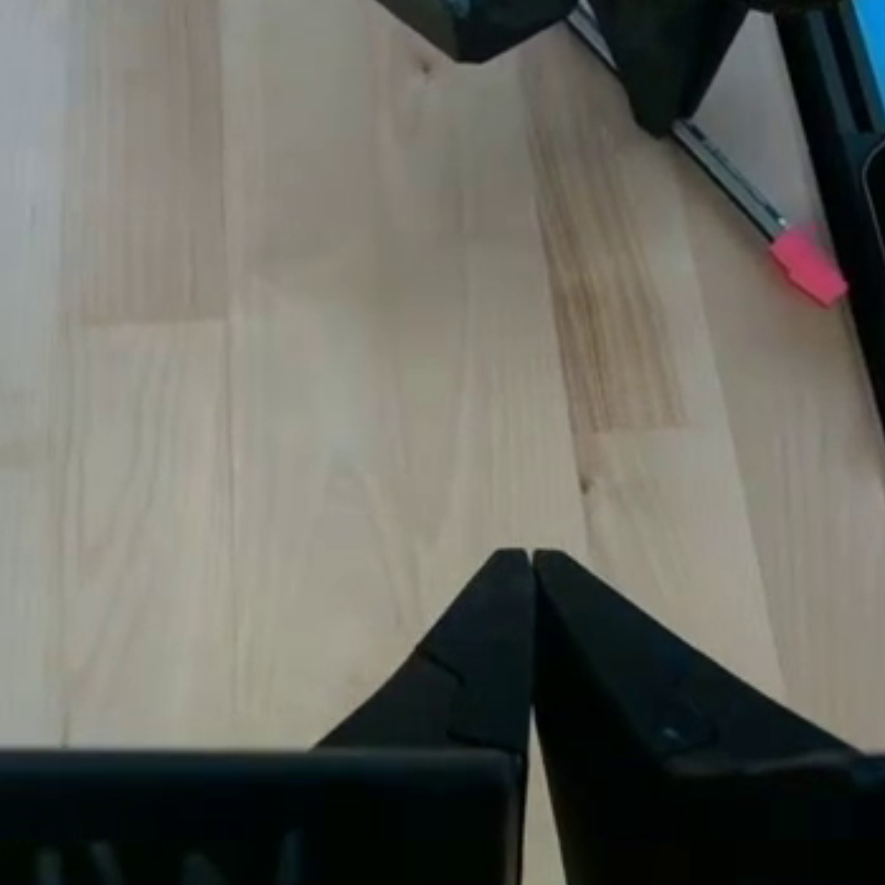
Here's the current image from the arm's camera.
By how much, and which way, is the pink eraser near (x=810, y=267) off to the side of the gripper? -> Right: 3.9 inches.
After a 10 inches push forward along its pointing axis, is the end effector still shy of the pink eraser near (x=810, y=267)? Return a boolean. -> False
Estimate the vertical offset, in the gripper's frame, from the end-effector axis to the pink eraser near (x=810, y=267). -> Up: 0.9 inches.
